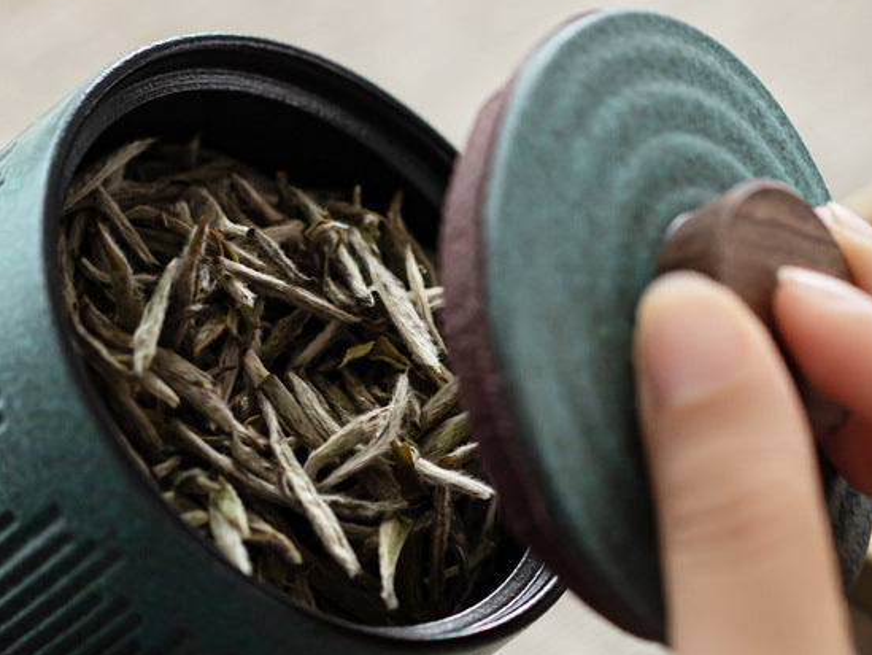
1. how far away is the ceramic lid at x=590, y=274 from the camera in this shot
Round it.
I'd say 0.23 metres.
